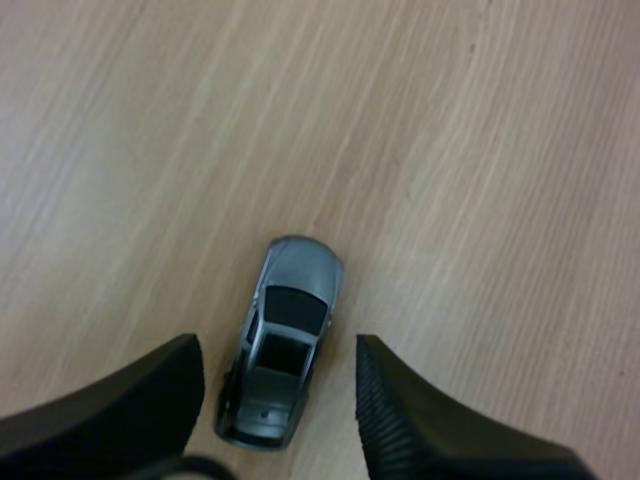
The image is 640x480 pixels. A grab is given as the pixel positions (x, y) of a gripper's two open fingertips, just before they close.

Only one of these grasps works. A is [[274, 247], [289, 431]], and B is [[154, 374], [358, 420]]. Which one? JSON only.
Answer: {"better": "B", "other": "finger_hits_object"}

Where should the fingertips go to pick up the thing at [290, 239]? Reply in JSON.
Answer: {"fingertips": [[209, 312], [346, 352]]}

